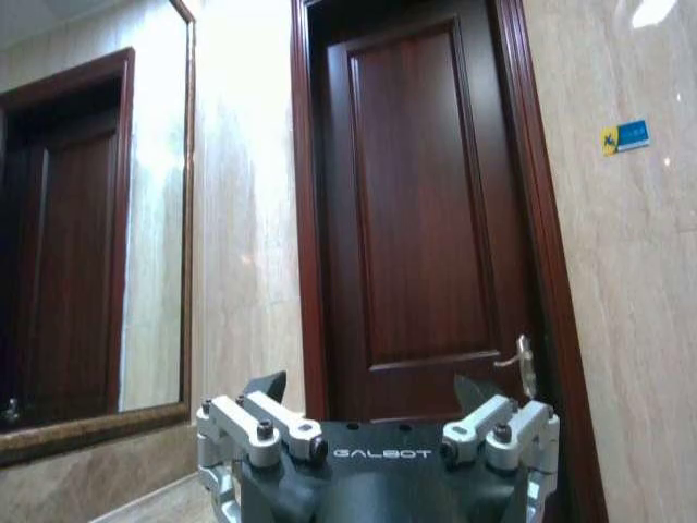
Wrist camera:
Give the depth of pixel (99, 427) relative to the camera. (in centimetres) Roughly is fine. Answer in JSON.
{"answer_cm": 82}
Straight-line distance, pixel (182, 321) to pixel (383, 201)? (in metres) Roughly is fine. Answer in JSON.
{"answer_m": 0.75}
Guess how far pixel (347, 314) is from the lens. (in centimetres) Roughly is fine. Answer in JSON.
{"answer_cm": 125}
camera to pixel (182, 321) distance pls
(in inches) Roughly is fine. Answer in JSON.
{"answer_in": 44}
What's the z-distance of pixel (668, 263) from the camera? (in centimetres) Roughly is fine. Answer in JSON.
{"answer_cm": 97}
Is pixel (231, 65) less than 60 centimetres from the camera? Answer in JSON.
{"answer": false}
